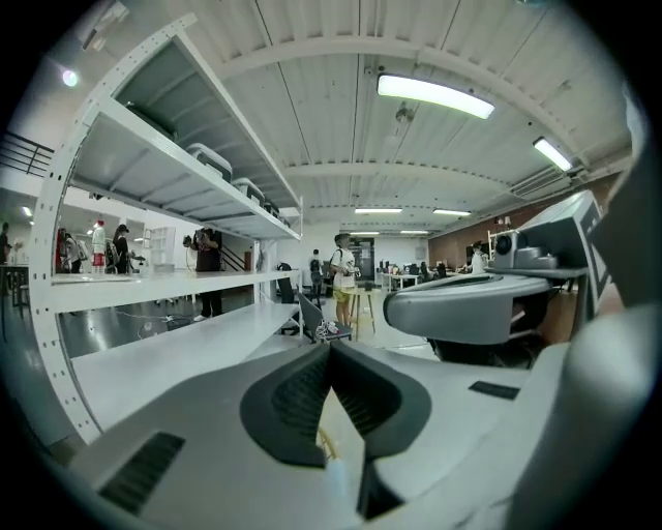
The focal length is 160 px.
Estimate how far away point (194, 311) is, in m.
2.341
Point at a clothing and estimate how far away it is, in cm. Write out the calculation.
Pixel: (343, 258)
Edges: (342, 248), (342, 288)
Apparent size = 288 - 248 = 40 px
True size ≈ 64.2 cm
Depth = focal length × true size / apparent size = 160 × 64.2 / 40 = 256.8 cm
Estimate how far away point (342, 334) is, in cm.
141.2
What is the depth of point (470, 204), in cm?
373.3
